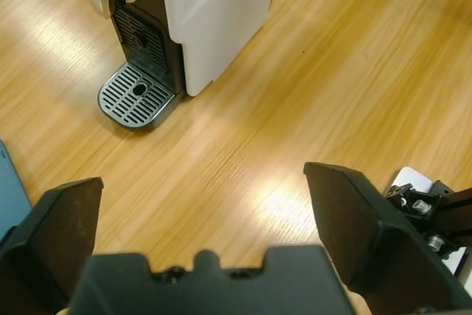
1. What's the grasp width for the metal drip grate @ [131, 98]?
The true width of the metal drip grate @ [131, 98] is 8.1 cm.
